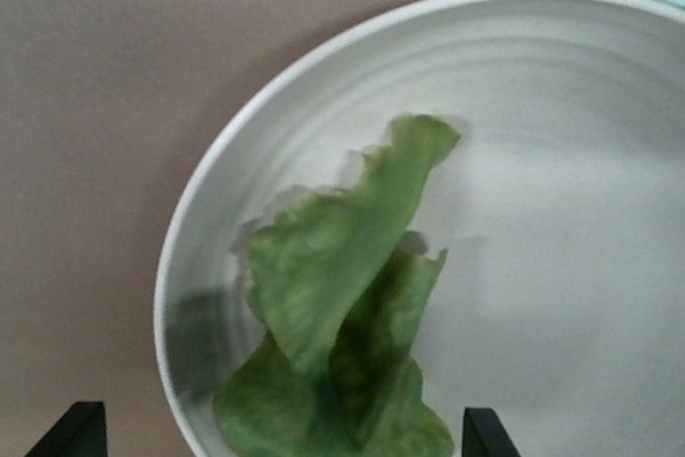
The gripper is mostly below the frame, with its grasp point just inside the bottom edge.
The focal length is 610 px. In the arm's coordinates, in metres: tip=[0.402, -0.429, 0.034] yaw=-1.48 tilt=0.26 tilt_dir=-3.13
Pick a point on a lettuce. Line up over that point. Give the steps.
Lettuce: pixel (323, 403)
Spot straight below the gripper: (286, 424)
Offset right in the picture ~ 0.011 m
Offset up in the picture ~ 0.008 m
Picture right, in the arm's axes = (cos(yaw), sin(yaw)) = (cos(-1.48), sin(-1.48)) = (0.091, -0.996)
Picture up, in the arm's axes = (-sin(yaw), cos(yaw)) = (0.996, 0.091)
Move = offset right * picture right + offset up * picture up = 0.011 * (0.091, -0.996) + 0.008 * (0.996, 0.091) = (0.009, -0.010) m
Goal = tip + move = (0.402, -0.429) + (0.009, -0.010) = (0.411, -0.439) m
Length of the move = sqrt(0.009**2 + (-0.010)**2) = 0.013 m
Already lined up (within 0.02 m)? 0.013 < 0.02, so yes
